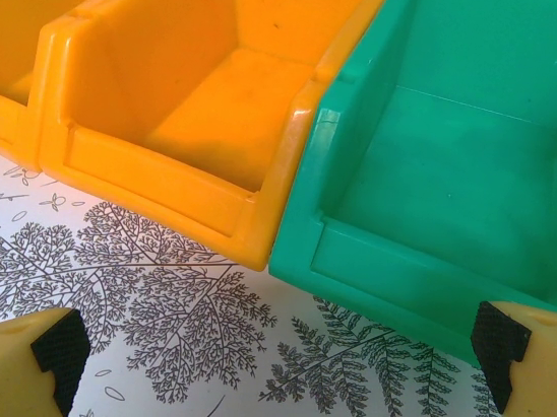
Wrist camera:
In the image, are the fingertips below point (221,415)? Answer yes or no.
no
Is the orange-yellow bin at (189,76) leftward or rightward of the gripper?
left
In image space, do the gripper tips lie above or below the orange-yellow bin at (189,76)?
below
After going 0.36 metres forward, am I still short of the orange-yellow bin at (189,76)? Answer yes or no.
no
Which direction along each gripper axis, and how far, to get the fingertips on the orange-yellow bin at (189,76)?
left: 0.055 metres / up: 0.020 metres / forward: 0.189 metres
